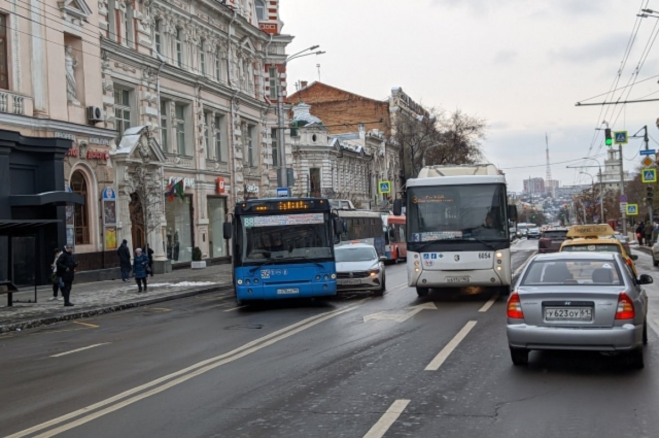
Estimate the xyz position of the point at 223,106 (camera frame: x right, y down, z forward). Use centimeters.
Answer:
(-634, -676, 4569)

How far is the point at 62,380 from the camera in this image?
1008 cm

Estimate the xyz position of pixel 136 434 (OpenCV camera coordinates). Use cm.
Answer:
(-173, 194, 684)

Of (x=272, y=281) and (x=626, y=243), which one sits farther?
(x=626, y=243)

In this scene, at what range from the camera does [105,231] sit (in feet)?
104

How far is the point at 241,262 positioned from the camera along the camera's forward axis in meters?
18.6

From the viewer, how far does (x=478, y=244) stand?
18.3 m

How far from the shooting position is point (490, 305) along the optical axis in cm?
1728

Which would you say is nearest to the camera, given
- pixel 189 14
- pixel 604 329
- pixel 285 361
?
pixel 604 329

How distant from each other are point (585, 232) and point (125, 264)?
17569mm

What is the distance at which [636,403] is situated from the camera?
7.59 metres

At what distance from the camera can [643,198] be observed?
3135 inches

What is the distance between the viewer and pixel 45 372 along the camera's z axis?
10.8 m

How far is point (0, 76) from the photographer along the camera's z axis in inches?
1044

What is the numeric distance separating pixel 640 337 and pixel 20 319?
14869mm

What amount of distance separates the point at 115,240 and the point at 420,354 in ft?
79.5

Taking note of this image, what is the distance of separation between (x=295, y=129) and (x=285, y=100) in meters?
11.2

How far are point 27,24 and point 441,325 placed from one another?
68.7 feet

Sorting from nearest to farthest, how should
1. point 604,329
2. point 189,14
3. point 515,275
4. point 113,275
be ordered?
point 604,329 → point 515,275 → point 113,275 → point 189,14

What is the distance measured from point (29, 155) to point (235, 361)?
1976 centimetres

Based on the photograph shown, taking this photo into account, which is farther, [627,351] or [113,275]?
[113,275]

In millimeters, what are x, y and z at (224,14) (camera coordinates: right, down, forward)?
(-6229, -12133, 45094)
